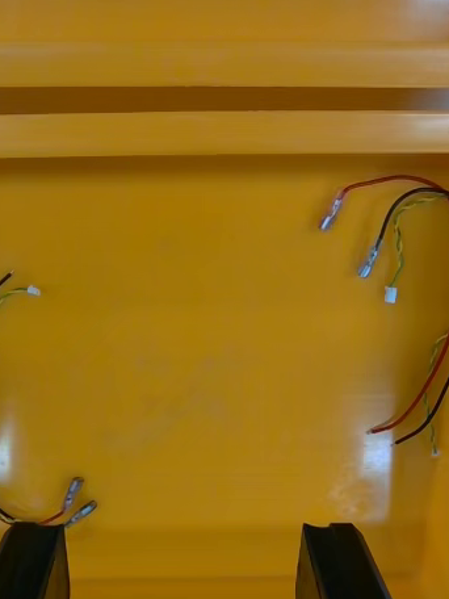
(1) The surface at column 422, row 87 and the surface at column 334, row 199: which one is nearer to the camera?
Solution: Measured from the camera, the closer of the surface at column 422, row 87 and the surface at column 334, row 199 is the surface at column 422, row 87.
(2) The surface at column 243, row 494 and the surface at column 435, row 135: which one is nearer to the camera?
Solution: Measured from the camera, the closer of the surface at column 243, row 494 and the surface at column 435, row 135 is the surface at column 435, row 135.
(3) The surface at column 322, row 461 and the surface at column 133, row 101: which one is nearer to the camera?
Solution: Measured from the camera, the closer of the surface at column 322, row 461 and the surface at column 133, row 101 is the surface at column 133, row 101.
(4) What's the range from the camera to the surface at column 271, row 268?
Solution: The distance between the lens and the surface at column 271, row 268 is 10.7 inches.
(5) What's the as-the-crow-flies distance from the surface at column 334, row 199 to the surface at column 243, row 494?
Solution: The distance separating the surface at column 334, row 199 and the surface at column 243, row 494 is roughly 7.2 inches.
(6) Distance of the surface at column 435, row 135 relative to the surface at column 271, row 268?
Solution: Measured in 3D, the distance from the surface at column 271, row 268 to the surface at column 435, row 135 is 4.1 inches.
